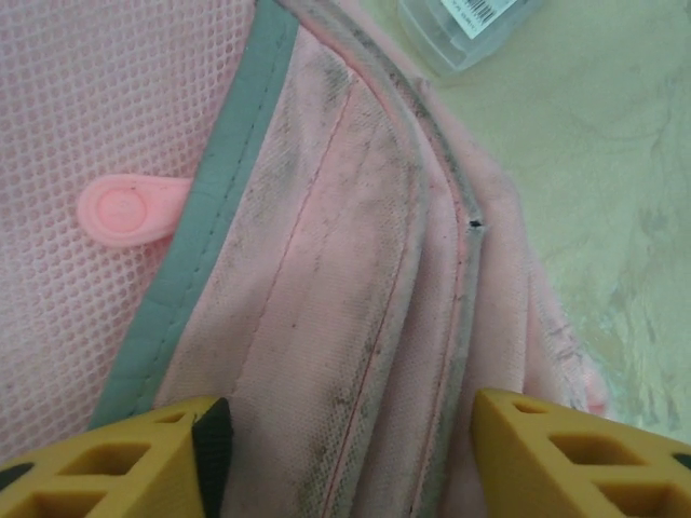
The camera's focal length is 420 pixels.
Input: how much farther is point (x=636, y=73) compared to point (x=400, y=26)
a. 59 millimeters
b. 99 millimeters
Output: a
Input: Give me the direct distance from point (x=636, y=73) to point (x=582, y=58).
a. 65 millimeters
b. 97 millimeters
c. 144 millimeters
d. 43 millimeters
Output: d
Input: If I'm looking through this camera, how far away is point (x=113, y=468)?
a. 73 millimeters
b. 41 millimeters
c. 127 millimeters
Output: a
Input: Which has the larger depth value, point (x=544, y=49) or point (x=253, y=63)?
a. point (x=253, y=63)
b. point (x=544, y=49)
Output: b
